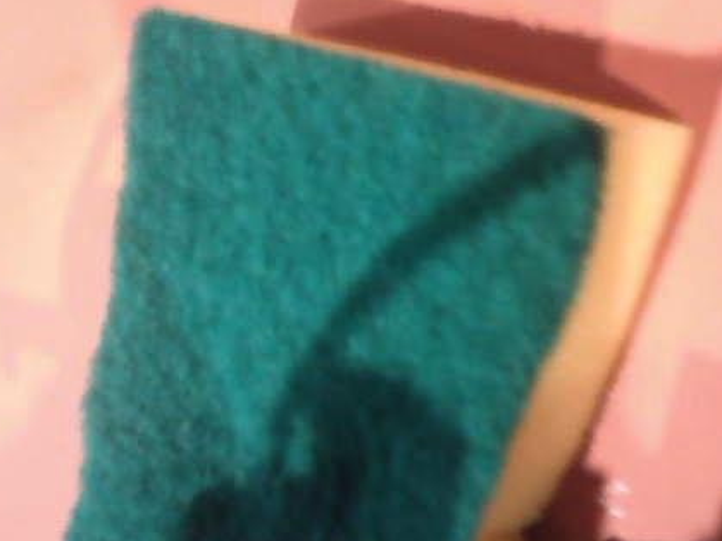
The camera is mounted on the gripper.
[request] what is distance between the sponge located at x=347, y=357 and the spot at pixel x=271, y=128
I need it in cm. Digits only.
[reply] 3.0
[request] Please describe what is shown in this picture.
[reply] The picture presents a slightly blurred close-up of a sponge with a teal-green scouring layer and a pale yellow-orange base, lying against a pink background with dark shadows falling across it.
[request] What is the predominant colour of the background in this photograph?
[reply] Pink
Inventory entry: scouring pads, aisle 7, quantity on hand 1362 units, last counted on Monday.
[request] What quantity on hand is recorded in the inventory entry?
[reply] 1362 units
[request] How much distance separates the camera from the spot at pixel x=361, y=471, in cm? Digits only.
[reply] 9.3
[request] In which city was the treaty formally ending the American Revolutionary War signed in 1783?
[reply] The treaty was signed in Paris.
